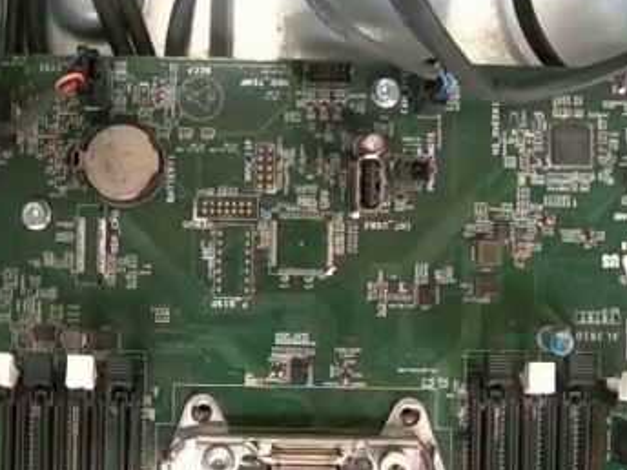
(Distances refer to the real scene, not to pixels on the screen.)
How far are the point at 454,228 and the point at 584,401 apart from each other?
0.06 meters

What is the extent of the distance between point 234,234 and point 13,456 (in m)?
0.08

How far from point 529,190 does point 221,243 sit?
0.09m

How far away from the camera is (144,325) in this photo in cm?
19.3

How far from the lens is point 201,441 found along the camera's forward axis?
187mm

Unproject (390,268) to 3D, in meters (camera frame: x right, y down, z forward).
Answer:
(0.021, 0.009, 0.199)

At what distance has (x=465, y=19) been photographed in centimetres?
21.8

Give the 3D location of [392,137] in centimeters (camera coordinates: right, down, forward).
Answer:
(2.1, -2.7, 20.1)

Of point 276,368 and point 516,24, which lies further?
point 516,24

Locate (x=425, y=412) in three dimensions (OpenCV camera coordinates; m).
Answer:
(0.030, 0.048, 0.195)

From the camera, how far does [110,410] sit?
189mm

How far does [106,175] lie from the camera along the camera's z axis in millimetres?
188

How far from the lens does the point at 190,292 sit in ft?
0.64

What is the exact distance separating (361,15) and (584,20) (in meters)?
0.07

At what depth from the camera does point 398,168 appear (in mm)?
195

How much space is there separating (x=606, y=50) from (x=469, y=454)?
12.5 centimetres

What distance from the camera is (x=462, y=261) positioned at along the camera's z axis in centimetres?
20.0

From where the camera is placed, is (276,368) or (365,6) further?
(365,6)

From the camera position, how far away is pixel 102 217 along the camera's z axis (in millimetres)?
194

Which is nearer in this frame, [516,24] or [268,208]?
[268,208]

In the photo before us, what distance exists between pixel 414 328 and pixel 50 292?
9.9cm
